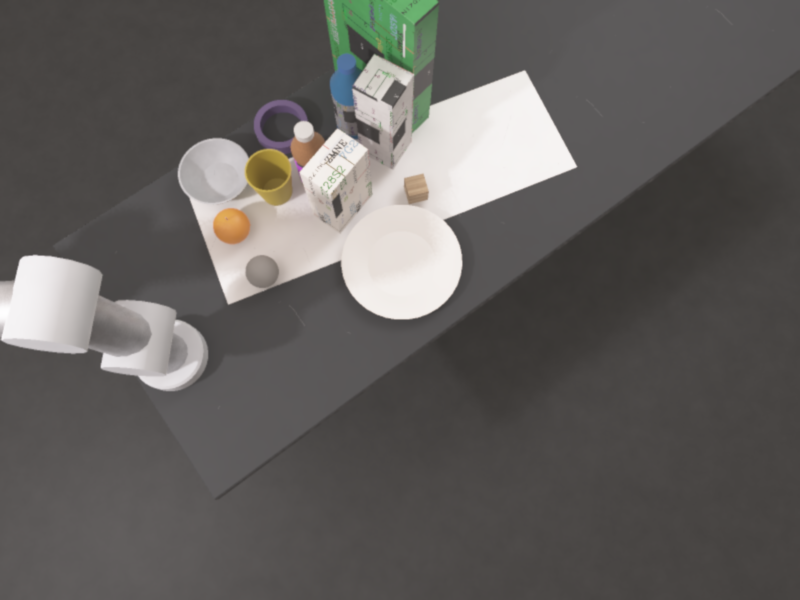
### checking depth order, the plate located at (401, 262) or pixel (569, 308) nearer the camera?
Looks like the plate located at (401, 262).

### checking depth order, pixel (398, 523) or the box located at (384, 110) nearer the camera?
Looks like the box located at (384, 110).

### checking depth order, the bottle located at (345, 94) or pixel (415, 381) nearer the camera?
Looks like the bottle located at (345, 94).

